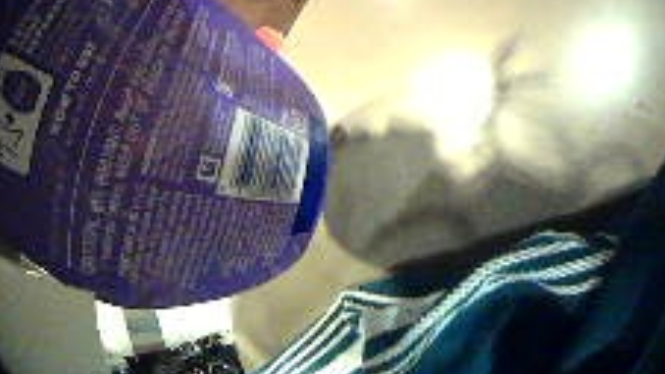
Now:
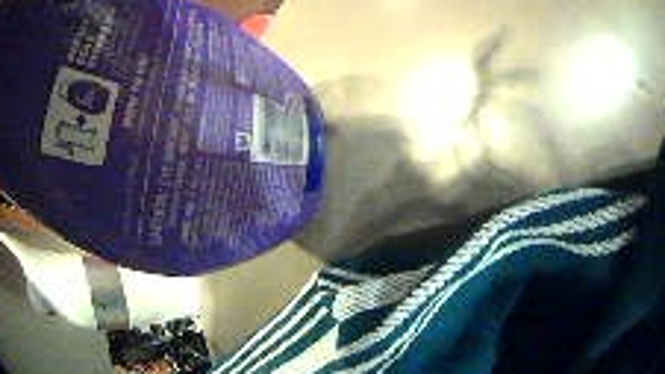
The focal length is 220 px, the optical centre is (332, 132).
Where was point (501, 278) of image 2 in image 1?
[490, 308]
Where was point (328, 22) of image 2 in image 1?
[333, 57]
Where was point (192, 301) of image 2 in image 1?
[223, 321]
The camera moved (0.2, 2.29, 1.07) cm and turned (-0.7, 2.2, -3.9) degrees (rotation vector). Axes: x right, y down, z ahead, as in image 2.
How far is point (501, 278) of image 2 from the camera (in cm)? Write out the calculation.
Same point in image 1: (490, 308)
Lens distortion: too large to triangulate
Depth ≈ 4.8 cm
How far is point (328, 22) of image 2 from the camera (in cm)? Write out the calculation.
Same point in image 1: (333, 57)
Lens distortion: too large to triangulate
Depth ≈ 15.9 cm
